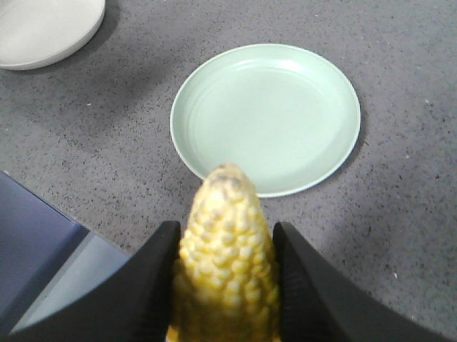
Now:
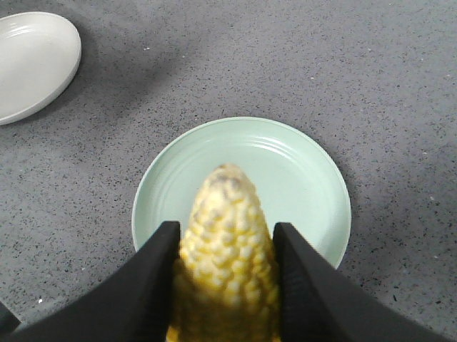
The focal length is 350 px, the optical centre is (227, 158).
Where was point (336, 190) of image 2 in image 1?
[346, 96]
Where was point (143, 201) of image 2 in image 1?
[177, 116]
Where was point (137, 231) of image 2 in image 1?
[176, 137]
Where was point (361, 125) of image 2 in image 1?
[363, 49]
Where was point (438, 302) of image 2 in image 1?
[438, 177]
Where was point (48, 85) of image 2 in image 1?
[77, 34]
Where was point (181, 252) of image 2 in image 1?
on the gripper
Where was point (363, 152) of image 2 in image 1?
[366, 69]
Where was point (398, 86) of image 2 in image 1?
[392, 17]
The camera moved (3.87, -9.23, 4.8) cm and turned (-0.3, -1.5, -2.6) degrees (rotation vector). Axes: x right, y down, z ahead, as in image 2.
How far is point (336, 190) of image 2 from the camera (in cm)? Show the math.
Match in image 1: (346, 96)
Lens distortion: small
With the camera's turn undone = (346, 96) rotated by (0.3, 1.5, 2.6) degrees = (359, 99)
Disparity in y = 99 - 190 = -91 px
Pixels from centre = 99 - 158 = -59 px
Depth = (focal length × move down - pixels from centre × move ahead) / disparity = (350 × (-9.23) - (-59) × 4.8) / (-91) = (-3230.5 - (-283.2)) / (-91) = -2947.3 / (-91) = 32.4 cm
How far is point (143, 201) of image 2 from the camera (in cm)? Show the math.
Match in image 1: (177, 116)
Lens distortion: small
With the camera's turn undone = (177, 116) rotated by (0.3, 1.5, 2.6) degrees = (188, 112)
Disparity in y = 112 - 201 = -89 px
Pixels from centre = 112 - 158 = -46 px
Depth = (focal length × move down - pixels from centre × move ahead) / disparity = (350 × (-9.23) - (-46) × 4.8) / (-89) = (-3230.5 - (-220.8)) / (-89) = -3009.7 / (-89) = 33.8 cm
